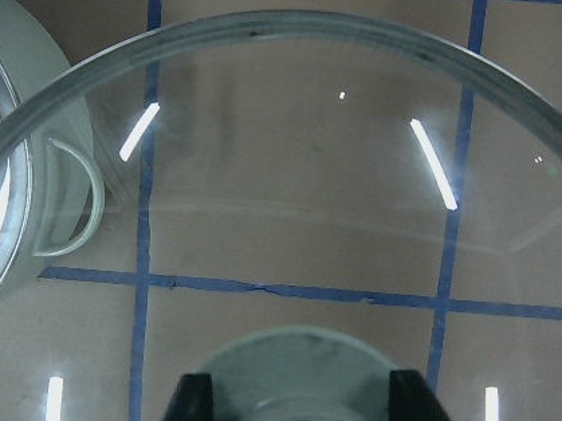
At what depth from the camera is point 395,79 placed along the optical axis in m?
0.459

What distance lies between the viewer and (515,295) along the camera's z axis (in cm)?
49.8

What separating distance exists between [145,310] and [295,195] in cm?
15.1

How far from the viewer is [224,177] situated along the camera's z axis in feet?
1.554

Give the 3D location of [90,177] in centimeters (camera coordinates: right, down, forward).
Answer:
(-11.9, -2.0, 38.3)

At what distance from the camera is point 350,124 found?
46.7cm

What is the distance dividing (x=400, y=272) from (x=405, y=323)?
1.65 inches

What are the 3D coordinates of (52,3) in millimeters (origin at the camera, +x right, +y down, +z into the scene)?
(-167, -152, 445)

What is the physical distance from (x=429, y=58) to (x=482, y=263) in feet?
1.077

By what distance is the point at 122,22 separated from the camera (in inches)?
17.65

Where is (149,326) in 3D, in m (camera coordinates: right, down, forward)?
(-0.105, 0.092, 0.497)

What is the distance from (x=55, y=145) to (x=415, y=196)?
0.264 metres

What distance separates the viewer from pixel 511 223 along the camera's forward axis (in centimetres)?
48.5

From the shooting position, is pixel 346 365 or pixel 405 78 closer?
pixel 346 365

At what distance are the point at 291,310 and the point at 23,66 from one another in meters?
0.268

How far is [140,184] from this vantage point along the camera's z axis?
0.472 meters

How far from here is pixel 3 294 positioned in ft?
1.215

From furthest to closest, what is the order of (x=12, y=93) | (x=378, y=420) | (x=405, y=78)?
(x=405, y=78) > (x=12, y=93) > (x=378, y=420)

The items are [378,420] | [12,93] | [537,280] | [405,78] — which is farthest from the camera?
[537,280]

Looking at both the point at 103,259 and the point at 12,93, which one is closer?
the point at 12,93

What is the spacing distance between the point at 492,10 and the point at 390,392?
37.5 cm

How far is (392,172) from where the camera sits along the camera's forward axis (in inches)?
18.70

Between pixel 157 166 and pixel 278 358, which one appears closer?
pixel 278 358
